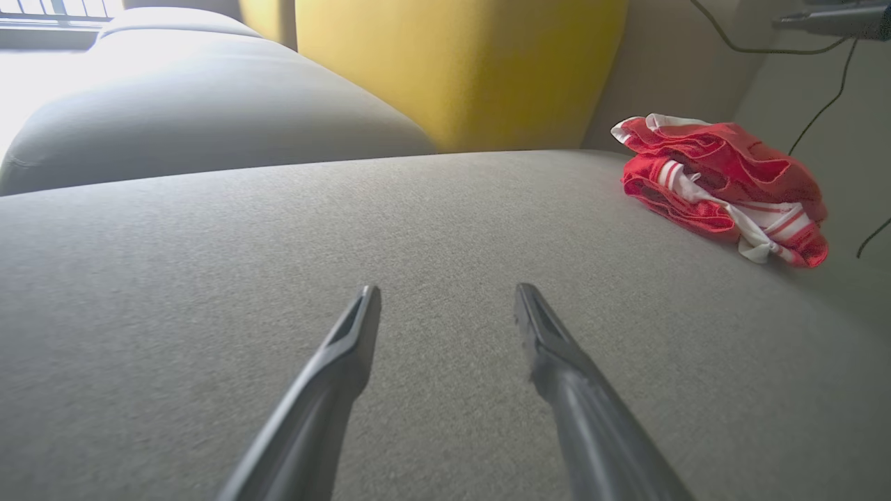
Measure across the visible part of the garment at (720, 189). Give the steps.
Actual span: about 10.4 cm
Endpoints: (699, 233), (749, 134)
Span in the image = sqrt((749 - 699)^2 + (233 - 134)^2) = 111 px
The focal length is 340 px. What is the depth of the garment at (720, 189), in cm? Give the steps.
Distance from the camera = focal length * actual span / span in the image = 340 * 10.4 / 111 = 31.9 cm
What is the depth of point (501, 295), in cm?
18.7
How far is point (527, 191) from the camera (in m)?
0.319
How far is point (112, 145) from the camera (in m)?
0.364
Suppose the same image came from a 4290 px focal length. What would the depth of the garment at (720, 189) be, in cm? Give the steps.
Distance from the camera = focal length * actual span / span in the image = 4290 * 10.4 / 111 = 401.9 cm
